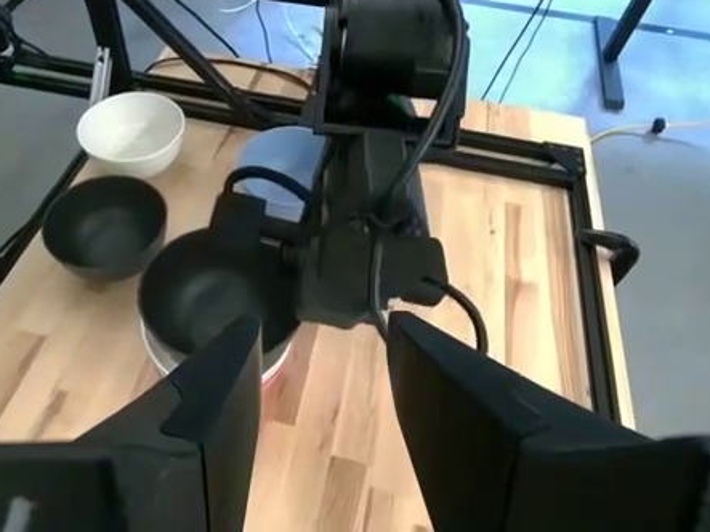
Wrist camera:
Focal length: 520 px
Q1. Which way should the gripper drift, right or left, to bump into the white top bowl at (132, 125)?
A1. Left.

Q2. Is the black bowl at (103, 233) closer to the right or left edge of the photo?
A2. Left.

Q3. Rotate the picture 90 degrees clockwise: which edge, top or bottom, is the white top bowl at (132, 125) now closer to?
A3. Top.

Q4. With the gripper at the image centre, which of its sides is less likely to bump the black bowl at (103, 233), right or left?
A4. Right.

